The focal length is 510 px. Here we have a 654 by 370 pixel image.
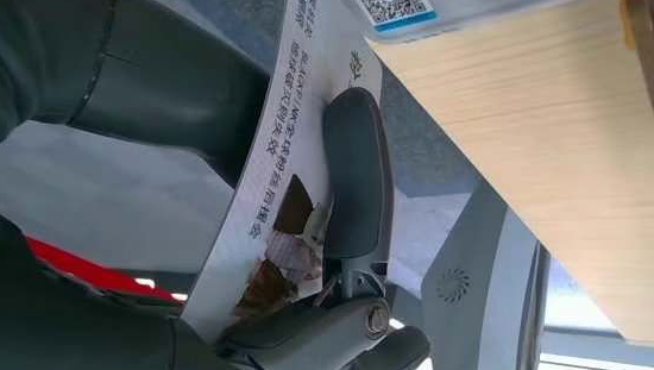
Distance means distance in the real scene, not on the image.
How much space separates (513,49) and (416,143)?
5.107 ft

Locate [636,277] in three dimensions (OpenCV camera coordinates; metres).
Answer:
(0.227, 0.068, 0.364)

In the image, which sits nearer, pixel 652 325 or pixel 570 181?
pixel 570 181

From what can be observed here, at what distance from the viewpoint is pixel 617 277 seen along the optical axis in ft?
1.217

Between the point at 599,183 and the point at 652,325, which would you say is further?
the point at 652,325

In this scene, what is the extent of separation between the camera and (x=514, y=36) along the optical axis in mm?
199

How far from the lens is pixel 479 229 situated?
1.300 metres

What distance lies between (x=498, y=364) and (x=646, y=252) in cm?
95.6

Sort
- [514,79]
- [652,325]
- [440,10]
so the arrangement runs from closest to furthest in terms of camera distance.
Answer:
[440,10] → [514,79] → [652,325]

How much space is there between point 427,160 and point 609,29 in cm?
166.5

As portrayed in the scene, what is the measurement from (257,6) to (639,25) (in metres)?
1.359

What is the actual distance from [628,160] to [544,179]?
46 millimetres

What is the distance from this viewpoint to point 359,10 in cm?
17.0

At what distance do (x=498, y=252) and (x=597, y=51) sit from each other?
3.680ft

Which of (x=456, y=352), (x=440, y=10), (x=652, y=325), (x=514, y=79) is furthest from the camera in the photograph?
(x=456, y=352)

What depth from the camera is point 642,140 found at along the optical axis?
9.12 inches

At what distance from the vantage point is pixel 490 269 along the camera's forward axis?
4.004 feet

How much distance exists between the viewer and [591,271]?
0.375 meters

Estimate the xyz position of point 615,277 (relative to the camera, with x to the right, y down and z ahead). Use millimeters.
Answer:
(215, 69, 372)

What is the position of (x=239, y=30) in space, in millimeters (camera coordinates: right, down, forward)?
(-245, -434, 1467)

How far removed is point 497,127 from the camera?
255 mm

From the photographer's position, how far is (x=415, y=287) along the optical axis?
316.8cm
